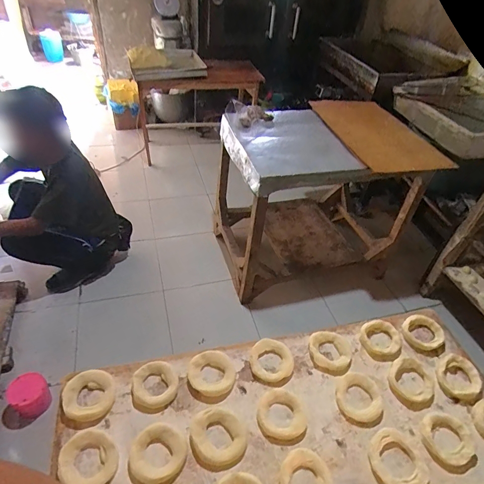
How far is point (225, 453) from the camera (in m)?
0.439
